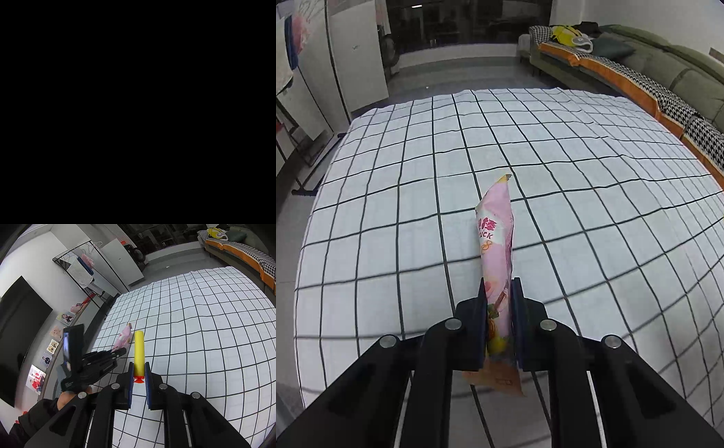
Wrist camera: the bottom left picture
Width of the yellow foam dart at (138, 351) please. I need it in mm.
I'd say 13 millimetres.
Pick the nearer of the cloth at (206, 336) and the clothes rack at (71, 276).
The cloth is nearer.
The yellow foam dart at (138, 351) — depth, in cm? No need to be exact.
Around 13 centimetres.
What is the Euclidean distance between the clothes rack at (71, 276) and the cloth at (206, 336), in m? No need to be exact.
Approximately 1.43 metres.
